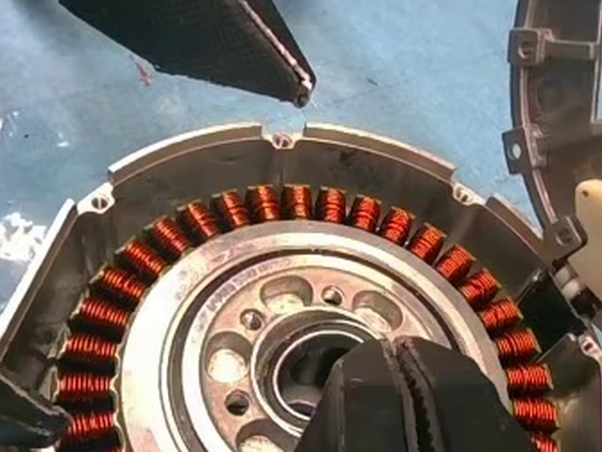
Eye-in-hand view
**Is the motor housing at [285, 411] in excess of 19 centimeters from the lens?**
No

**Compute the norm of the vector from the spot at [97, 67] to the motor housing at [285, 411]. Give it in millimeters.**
That's roughly 116 millimeters.

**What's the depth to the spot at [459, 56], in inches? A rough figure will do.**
Depth: 8 inches.

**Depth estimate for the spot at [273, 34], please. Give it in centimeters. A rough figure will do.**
Approximately 12 centimeters.

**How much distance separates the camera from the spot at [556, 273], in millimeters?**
Its depth is about 124 millimeters.

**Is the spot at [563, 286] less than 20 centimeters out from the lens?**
Yes

